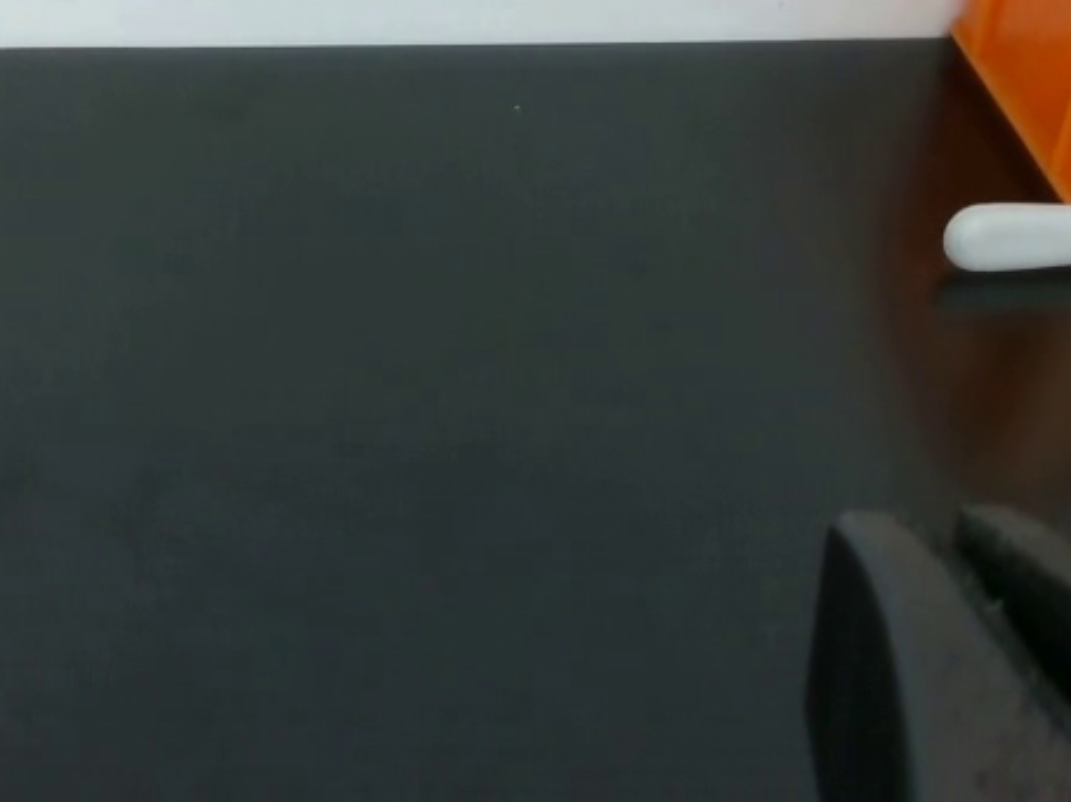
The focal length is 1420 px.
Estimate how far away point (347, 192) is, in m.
0.49
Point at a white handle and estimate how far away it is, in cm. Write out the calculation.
Position in the image: (991, 237)
Endpoints: (1040, 206), (1040, 267)
Span in the image = 267 - 206 = 61 px
Physical span ≈ 1.9 cm
Depth = focal length * physical span / span in the image = 1420 * 1.9 / 61 = 44.2 cm
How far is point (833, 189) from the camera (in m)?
0.49
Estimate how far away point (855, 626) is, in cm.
10.2
